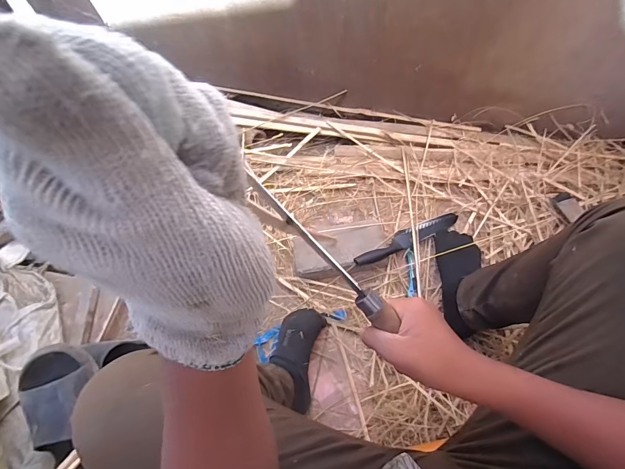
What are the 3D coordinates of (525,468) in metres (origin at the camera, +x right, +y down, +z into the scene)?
(0.227, 0.249, 0.357)

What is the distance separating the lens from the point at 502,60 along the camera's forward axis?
76.5 centimetres

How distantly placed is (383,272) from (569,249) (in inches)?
18.14

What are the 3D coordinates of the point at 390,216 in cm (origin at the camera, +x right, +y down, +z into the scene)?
(19.7, -4.3, 89.9)

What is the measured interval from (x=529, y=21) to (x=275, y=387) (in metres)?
0.826

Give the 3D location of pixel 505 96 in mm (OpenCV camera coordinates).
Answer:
(450, -319, 825)

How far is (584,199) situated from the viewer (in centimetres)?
77.4

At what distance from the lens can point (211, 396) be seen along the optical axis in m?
0.212

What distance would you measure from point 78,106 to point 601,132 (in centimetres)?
106.0

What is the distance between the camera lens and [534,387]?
304mm

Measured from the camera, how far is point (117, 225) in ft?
0.354

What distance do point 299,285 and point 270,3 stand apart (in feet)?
1.967

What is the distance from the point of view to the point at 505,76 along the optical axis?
791mm

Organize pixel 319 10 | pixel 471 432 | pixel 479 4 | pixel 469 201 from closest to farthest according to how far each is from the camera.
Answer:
pixel 471 432 → pixel 479 4 → pixel 319 10 → pixel 469 201

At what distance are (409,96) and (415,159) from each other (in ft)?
0.539

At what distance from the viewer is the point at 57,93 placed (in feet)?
0.268

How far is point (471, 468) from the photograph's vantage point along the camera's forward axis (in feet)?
1.259

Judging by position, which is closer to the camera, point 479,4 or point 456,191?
point 479,4

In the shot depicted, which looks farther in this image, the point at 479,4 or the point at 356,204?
the point at 356,204

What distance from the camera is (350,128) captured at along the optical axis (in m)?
0.939

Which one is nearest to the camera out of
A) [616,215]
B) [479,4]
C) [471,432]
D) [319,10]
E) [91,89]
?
[91,89]

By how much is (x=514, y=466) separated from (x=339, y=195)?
679mm

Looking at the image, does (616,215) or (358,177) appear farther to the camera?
(358,177)
